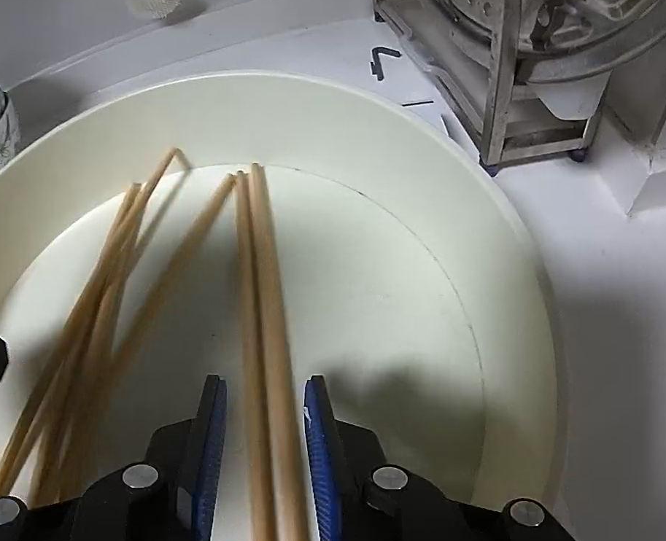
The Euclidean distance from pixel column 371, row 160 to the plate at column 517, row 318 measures 3.9 inches.
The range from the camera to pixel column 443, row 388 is 6.6 inches.
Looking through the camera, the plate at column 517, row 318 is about 5.5 inches away.
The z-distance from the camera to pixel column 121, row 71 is 14.2 inches.
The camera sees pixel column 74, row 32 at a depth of 12.7 inches.
